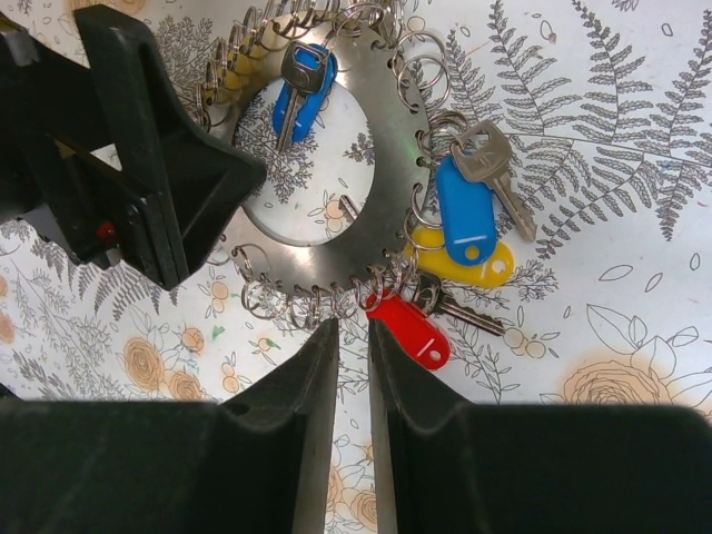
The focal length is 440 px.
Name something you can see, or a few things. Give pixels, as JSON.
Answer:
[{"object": "shiny silver jagged-rimmed keyring", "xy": [384, 134]}]

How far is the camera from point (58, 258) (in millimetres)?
331

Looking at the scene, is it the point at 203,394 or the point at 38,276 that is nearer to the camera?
the point at 203,394

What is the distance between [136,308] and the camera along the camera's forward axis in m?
0.303

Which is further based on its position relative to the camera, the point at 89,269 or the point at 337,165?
the point at 89,269

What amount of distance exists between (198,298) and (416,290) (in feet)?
0.471

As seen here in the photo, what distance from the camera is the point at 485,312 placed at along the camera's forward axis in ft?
0.656

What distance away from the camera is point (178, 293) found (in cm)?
28.2

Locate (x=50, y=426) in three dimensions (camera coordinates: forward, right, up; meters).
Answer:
(0.033, -0.023, -0.012)

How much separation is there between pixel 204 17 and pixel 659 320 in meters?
0.264

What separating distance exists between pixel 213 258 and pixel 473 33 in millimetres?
183

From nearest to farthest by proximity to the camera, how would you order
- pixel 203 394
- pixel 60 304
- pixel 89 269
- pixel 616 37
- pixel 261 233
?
1. pixel 616 37
2. pixel 261 233
3. pixel 203 394
4. pixel 89 269
5. pixel 60 304

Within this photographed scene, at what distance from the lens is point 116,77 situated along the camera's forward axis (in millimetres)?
124

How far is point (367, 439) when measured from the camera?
241 millimetres

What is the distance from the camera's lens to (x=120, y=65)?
4.70 inches

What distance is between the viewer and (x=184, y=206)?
0.180m

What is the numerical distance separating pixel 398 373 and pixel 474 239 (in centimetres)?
10.5

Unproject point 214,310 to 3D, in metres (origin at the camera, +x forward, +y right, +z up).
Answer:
(0.271, -0.088, -0.024)
